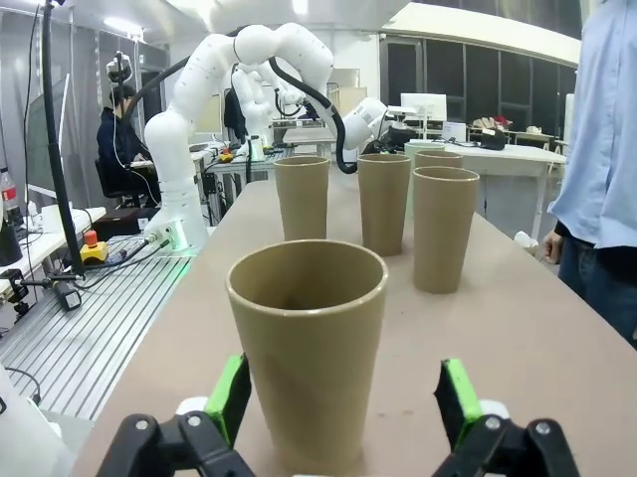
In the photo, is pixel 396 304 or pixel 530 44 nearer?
pixel 396 304

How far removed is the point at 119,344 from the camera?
59.9 centimetres

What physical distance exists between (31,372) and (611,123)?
1.189 m

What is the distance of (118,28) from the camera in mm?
4039

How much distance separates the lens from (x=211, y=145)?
3.235 meters

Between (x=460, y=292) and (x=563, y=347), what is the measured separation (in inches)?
6.63

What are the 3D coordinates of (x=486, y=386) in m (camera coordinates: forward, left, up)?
(0.300, -0.163, -0.130)

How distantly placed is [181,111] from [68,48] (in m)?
4.131

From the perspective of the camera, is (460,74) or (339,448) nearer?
(339,448)

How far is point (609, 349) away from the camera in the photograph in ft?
1.014

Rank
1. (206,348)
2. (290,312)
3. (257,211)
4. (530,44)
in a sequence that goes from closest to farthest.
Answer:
1. (290,312)
2. (206,348)
3. (257,211)
4. (530,44)

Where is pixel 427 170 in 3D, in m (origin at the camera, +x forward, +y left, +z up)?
(0.465, -0.152, 0.113)

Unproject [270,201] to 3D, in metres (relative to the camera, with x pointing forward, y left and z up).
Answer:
(0.943, 0.127, 0.137)

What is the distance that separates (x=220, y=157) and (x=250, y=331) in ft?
8.513

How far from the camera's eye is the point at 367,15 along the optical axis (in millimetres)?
4474

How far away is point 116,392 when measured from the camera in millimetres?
307

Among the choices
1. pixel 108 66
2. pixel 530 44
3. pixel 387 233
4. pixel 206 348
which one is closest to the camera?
pixel 206 348

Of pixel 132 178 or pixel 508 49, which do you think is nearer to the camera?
pixel 132 178

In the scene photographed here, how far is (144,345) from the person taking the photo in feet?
1.252

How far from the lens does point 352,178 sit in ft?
3.753

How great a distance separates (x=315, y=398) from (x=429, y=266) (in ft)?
1.044

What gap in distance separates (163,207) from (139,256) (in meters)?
0.165

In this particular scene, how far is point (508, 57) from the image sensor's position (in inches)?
203.81
